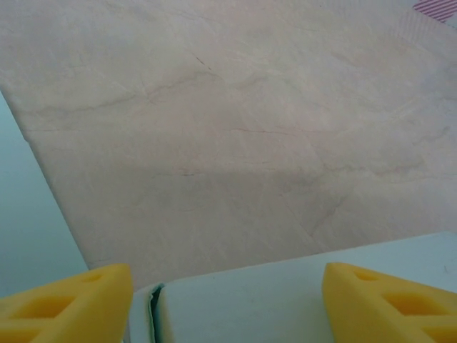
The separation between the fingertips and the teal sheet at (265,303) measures 0.6in.
